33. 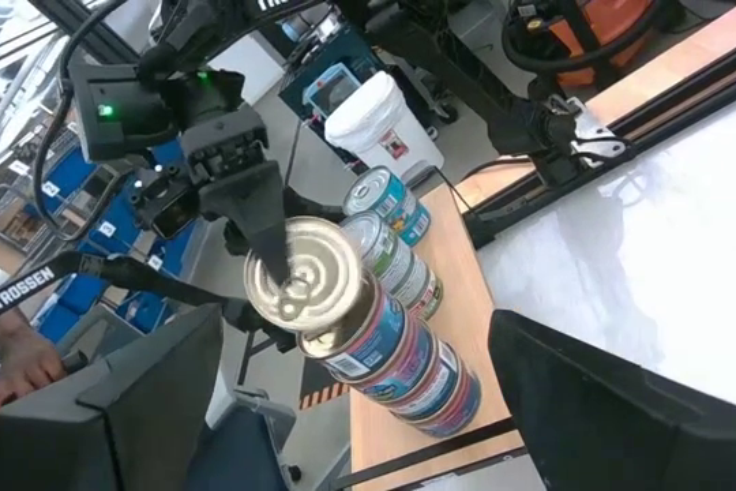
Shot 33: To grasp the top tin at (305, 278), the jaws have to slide left.
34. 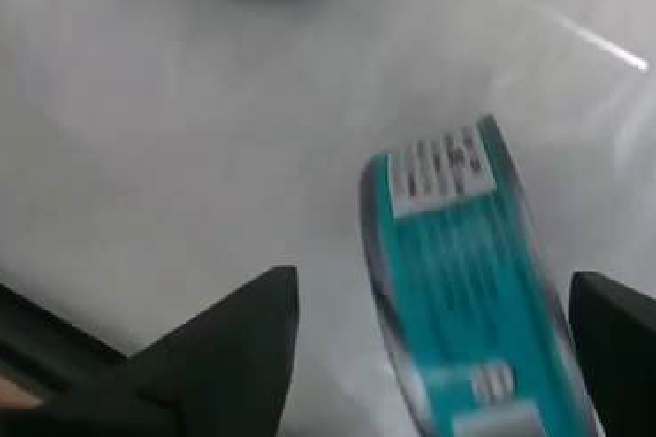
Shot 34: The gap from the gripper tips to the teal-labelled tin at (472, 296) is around 0.7 cm.
